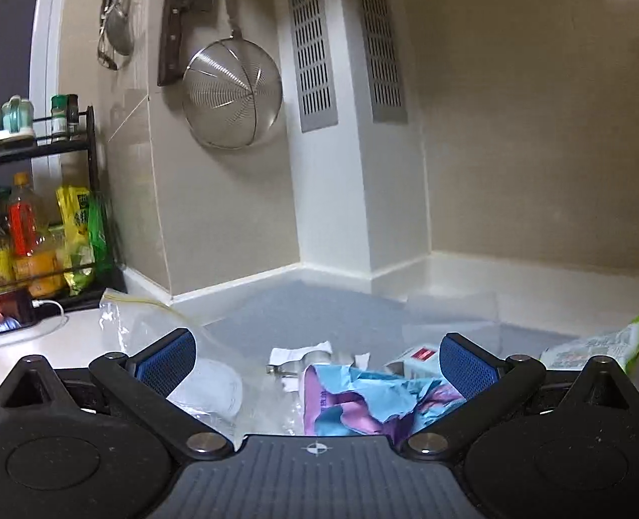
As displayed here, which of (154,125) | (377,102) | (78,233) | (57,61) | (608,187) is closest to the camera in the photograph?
(608,187)

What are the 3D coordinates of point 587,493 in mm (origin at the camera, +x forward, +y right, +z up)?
(37, 39, -35)

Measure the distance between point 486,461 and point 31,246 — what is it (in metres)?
0.788

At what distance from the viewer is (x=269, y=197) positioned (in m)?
0.570

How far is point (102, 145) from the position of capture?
71.6cm

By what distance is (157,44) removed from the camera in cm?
42.0

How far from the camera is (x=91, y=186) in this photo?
721 mm

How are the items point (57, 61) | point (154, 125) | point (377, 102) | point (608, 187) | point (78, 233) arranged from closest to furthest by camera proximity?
point (608, 187), point (154, 125), point (377, 102), point (78, 233), point (57, 61)

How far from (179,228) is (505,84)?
1.618 ft

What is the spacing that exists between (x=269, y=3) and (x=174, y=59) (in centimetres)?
22.2

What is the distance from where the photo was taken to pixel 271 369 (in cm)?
36.1

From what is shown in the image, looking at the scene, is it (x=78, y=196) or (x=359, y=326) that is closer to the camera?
(x=359, y=326)

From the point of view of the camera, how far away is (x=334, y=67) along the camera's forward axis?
47.7 cm

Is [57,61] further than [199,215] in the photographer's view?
Yes

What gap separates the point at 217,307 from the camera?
1.690ft

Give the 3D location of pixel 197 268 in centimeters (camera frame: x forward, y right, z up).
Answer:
(50.5, -17.0, -1.3)

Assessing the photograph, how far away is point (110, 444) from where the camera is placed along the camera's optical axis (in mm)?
51

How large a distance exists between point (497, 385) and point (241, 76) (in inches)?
19.10

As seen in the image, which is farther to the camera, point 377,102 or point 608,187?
point 377,102

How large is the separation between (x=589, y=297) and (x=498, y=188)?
20.1 cm

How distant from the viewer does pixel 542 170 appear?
0.430m

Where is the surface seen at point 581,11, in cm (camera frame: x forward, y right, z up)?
(31.8, 34.2, 31.7)

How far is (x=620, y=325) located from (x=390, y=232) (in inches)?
13.85
